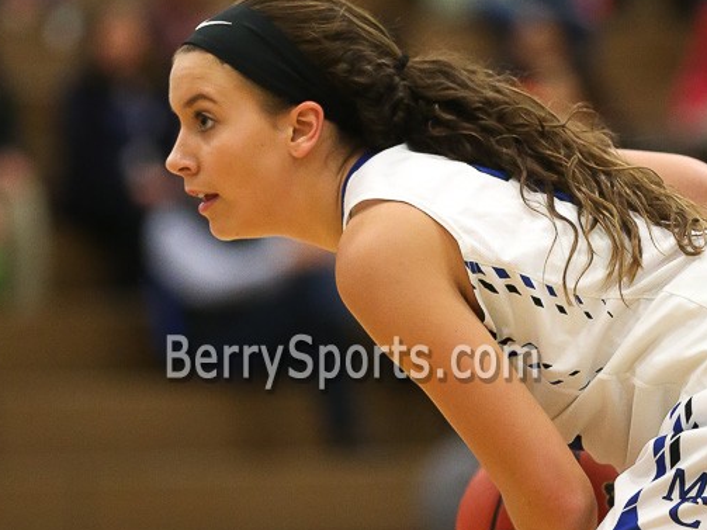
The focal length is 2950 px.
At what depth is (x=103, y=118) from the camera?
16259 millimetres

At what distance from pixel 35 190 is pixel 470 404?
11291mm

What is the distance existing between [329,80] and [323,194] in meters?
0.23

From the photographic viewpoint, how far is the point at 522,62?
54.1 ft

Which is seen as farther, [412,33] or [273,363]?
[412,33]

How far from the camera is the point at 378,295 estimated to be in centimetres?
515

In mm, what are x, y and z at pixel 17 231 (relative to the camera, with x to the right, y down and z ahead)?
(-1775, -178, 15583)

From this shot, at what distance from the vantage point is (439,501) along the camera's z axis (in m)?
9.64

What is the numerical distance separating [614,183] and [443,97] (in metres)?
0.44

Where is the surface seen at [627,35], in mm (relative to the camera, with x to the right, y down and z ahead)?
(1975, -1651, 21216)

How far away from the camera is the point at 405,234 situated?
17.1ft

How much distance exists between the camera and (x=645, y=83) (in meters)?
20.7

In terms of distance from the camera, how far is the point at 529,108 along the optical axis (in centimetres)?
584

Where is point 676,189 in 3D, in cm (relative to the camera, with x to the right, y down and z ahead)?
(69, -16, 631)

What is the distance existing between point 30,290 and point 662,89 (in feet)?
21.2

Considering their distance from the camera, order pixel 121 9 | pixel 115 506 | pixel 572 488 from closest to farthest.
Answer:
pixel 572 488 → pixel 115 506 → pixel 121 9

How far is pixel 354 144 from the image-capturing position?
592cm

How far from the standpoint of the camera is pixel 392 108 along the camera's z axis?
5835 mm

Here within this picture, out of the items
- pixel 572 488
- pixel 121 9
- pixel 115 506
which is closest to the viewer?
pixel 572 488

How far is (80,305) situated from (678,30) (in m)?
7.03

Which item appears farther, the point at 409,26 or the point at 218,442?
the point at 409,26

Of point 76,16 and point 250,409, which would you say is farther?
point 76,16

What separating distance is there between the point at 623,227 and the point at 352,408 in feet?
30.1
